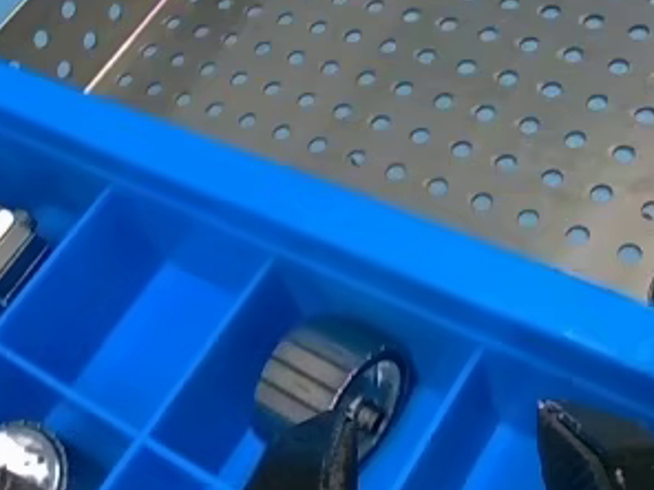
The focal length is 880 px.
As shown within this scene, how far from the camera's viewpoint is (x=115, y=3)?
0.350m

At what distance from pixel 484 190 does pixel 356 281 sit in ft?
0.288

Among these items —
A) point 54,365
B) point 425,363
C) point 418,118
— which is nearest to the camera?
point 425,363

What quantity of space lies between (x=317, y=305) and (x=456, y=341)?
42 millimetres

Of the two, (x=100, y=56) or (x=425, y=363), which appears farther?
(x=100, y=56)

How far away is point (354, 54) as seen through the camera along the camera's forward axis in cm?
31.3

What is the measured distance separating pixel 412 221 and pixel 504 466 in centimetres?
6.3

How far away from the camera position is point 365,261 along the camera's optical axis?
177 mm

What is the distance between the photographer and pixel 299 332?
0.194 meters

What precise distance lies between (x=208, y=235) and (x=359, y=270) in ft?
0.171

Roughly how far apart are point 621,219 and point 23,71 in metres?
0.170

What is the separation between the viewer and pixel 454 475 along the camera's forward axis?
18.6 cm

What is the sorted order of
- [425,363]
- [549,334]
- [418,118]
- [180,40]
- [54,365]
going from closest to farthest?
[549,334] < [425,363] < [54,365] < [418,118] < [180,40]

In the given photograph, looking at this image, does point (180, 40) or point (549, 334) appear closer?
point (549, 334)

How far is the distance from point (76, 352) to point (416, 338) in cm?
10.1

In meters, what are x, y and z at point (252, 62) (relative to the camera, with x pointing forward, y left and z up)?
(0.326, 0.027, 0.066)

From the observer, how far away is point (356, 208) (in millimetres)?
183

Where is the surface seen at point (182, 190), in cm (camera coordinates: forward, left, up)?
(20.6, 3.4, 1.2)

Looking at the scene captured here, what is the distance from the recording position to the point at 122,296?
0.809 feet

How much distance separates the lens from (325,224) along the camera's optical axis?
0.601 feet

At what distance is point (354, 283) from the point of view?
187 millimetres

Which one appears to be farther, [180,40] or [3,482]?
[180,40]

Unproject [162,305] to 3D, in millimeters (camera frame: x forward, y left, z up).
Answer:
(249, 47, -18)
